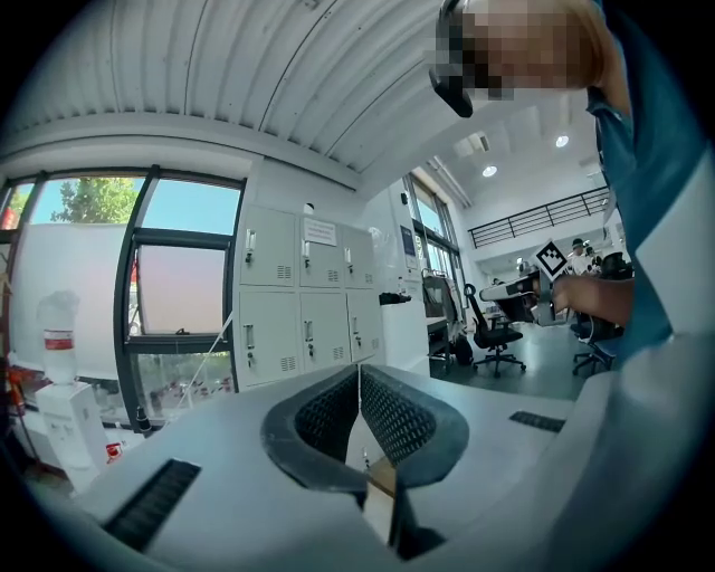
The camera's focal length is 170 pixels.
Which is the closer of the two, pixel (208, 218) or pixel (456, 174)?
Pixel (208, 218) is closest.
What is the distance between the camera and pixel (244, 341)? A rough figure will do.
About 0.6 m.
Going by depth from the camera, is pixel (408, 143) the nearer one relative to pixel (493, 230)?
yes
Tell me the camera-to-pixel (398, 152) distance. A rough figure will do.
Looks like 1.5 m.
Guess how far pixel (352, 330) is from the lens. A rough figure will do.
Approximately 1.0 m.
